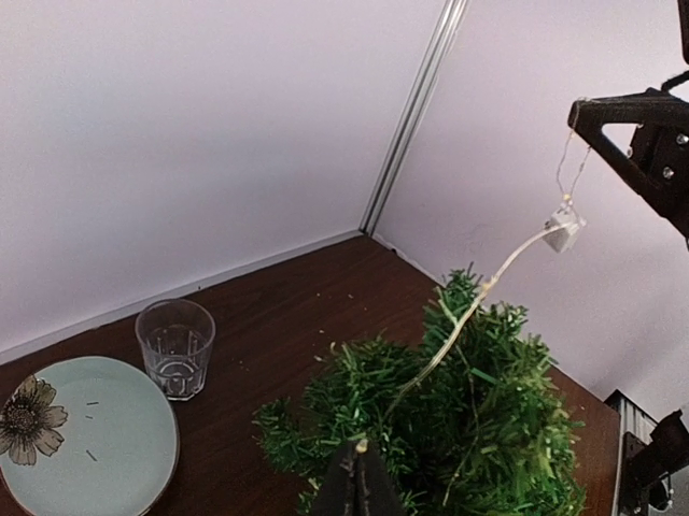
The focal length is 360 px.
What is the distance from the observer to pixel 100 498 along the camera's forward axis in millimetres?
225

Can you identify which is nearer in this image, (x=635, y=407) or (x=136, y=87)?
(x=136, y=87)

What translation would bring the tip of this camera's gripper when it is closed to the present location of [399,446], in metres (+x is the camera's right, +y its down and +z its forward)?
(0.024, 0.045, 0.090)

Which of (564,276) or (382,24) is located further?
(564,276)

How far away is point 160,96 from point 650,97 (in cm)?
44.2

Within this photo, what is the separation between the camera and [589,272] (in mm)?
608

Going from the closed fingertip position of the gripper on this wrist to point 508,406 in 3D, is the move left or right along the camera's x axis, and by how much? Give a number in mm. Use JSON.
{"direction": "right", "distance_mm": 67}

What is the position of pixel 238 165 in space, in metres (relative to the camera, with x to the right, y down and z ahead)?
(-0.166, -0.149, 0.487)

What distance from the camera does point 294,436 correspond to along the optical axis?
0.210 metres

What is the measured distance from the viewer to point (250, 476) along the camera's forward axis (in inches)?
12.36

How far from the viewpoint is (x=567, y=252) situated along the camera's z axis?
62.8 centimetres

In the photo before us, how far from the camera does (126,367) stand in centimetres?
33.4

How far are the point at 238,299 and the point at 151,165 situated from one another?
0.237m

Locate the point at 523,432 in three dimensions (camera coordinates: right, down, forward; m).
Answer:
(0.068, 0.066, 0.125)

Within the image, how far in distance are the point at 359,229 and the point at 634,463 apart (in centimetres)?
78.3

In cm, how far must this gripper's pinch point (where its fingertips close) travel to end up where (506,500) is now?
9.3

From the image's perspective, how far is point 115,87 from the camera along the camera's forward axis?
28.7cm

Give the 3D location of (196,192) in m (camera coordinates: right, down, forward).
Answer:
(-0.215, -0.104, 0.455)

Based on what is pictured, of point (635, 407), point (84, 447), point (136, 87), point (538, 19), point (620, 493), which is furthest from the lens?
point (635, 407)

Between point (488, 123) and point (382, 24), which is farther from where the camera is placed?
point (488, 123)

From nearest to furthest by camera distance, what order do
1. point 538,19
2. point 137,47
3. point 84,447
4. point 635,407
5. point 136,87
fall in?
point 84,447 → point 137,47 → point 136,87 → point 538,19 → point 635,407

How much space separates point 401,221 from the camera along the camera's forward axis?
84.6 centimetres

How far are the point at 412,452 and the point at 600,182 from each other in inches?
24.56

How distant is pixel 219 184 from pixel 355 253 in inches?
13.58

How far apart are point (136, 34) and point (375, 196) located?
0.636 metres

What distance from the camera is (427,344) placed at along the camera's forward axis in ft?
0.587

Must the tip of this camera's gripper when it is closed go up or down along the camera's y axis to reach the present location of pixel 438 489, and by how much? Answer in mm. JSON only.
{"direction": "down", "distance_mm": 63}
